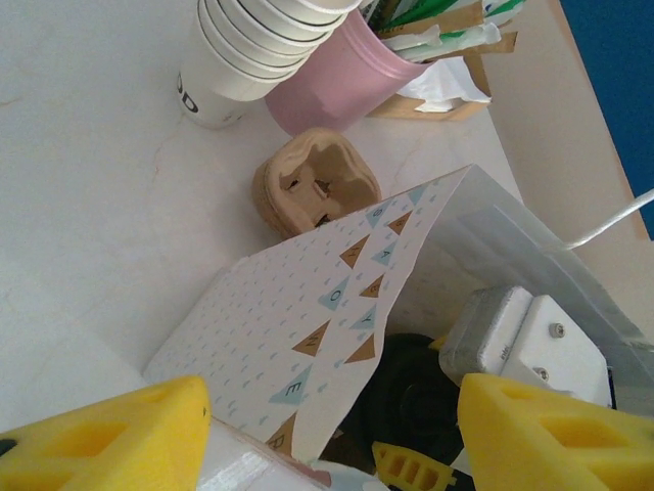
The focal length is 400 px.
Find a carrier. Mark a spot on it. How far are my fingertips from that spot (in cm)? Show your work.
Where the fingertips would meet: pixel (334, 394), depth: about 9.4 cm
Carrier: pixel (315, 189), depth: about 39.3 cm
Ahead = object depth - fingertip depth = 39.3 - 9.4 = 29.9 cm
Right of the fingertips: about -1.4 cm
Down from the fingertips: about -8.9 cm
Straight-line distance = sqrt(ahead^2 + right^2 + down^2) = sqrt(29.9^2 + (-1.4)^2 + (-8.9)^2) = 31.2 cm
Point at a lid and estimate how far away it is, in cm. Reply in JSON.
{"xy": [419, 399], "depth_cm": 23.7}
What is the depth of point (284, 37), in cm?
25.3
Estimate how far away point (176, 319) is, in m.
0.330
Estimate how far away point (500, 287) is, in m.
0.159
